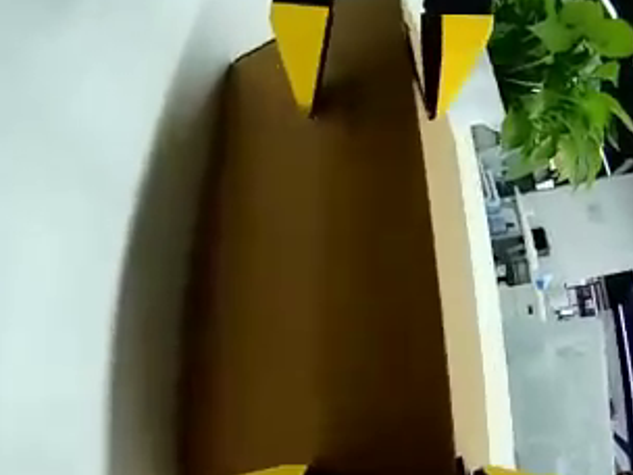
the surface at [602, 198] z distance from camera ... 4309 mm.
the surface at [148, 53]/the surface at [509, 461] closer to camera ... The surface at [148, 53].
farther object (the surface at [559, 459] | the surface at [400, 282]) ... The surface at [559, 459].
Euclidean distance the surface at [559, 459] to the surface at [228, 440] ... 1033 mm.
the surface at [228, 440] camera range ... 137 mm.
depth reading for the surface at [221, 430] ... 140 mm.
